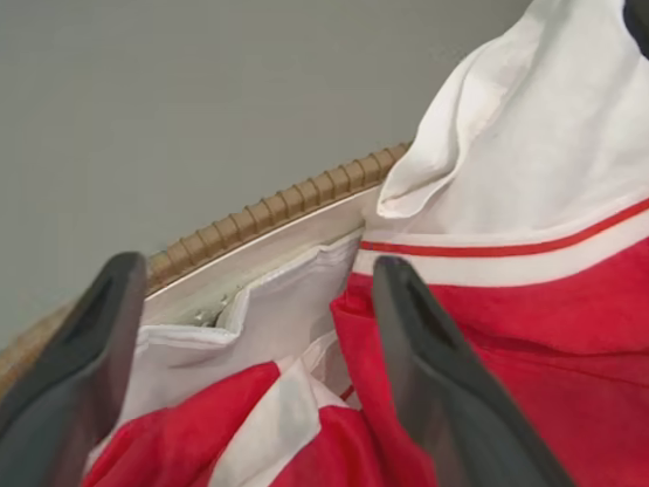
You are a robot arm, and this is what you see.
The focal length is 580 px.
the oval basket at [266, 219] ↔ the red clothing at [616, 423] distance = 0.137 m
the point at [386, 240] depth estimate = 0.218 m
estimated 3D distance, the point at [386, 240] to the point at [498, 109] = 0.059 m
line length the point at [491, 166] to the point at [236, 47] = 0.264 m
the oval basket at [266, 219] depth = 0.202 m
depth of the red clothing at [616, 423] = 0.205 m
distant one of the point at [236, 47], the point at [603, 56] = The point at [236, 47]
